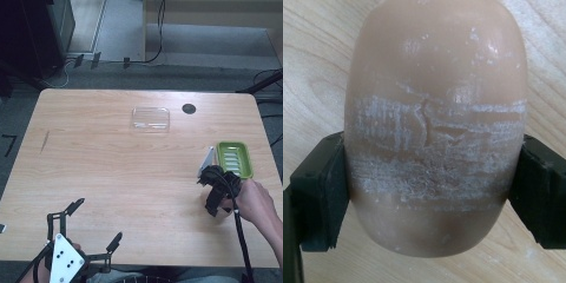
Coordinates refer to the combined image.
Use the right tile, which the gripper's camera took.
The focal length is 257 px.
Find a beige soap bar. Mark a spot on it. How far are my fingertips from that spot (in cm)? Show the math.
Where the fingertips would meet: pixel (432, 156), depth ≈ 11.2 cm
Beige soap bar: pixel (434, 118), depth ≈ 6.6 cm
Forward = object depth - fingertip depth = 6.6 - 11.2 = -4.6 cm
Right of the fingertips ≈ -0.3 cm
Down from the fingertips ≈ -1.2 cm
Total distance = √(forward² + right² + down²) = √((-4.6)² + (-0.3)² + (-1.2)²) = 4.8 cm
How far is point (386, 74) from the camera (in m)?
0.07
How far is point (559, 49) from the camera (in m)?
0.10
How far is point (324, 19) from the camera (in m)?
0.10
